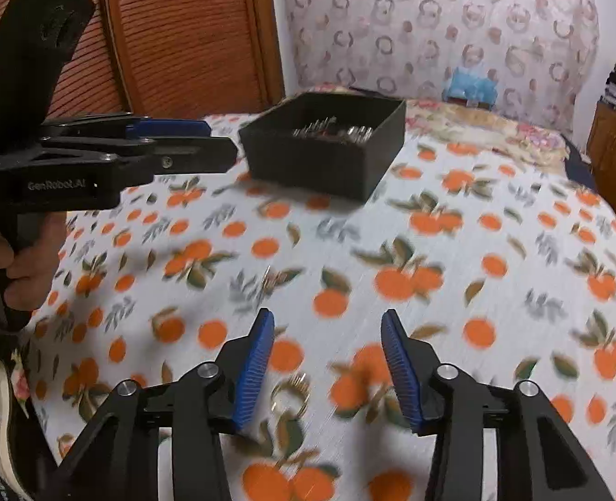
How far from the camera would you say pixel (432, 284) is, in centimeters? 16.9 cm.
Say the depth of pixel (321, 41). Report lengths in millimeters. 1771 mm.
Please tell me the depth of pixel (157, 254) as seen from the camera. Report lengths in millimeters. 228 mm.
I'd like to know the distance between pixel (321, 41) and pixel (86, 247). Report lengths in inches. 88.7 in.
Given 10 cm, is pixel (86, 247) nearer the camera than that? Nope.
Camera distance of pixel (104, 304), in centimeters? 19.5 cm.
